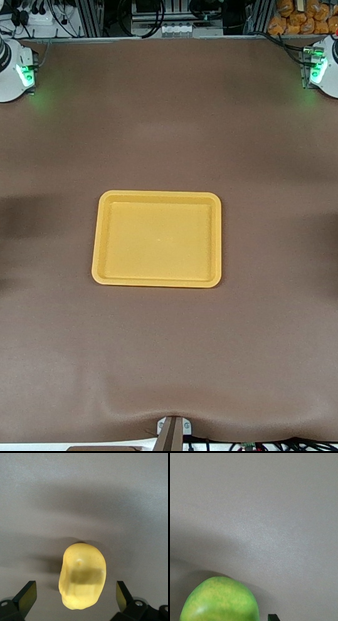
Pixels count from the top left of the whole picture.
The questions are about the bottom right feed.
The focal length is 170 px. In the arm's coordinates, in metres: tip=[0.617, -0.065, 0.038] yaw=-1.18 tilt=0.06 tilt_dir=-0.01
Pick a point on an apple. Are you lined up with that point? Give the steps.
Apple: pixel (219, 619)
Where the gripper would land: (217, 618)
Error right in the picture ~ 0.002 m
Error up in the picture ~ 0.007 m
Picture right, in the arm's axes = (cos(yaw), sin(yaw)) = (cos(-1.18), sin(-1.18)) = (0.381, -0.925)
Picture up, in the arm's axes = (-sin(yaw), cos(yaw)) = (0.925, 0.381)
Move = error right * picture right + error up * picture up = 0.002 * (0.381, -0.925) + 0.007 * (0.925, 0.381) = (0.007, 0.001) m
Goal = tip + move = (0.617, -0.065) + (0.007, 0.001) = (0.624, -0.064) m
Distance to move = sqrt(0.007**2 + 0.001**2) = 0.007 m
Lined up (within 0.02 m)? 0.007 < 0.02, so yes
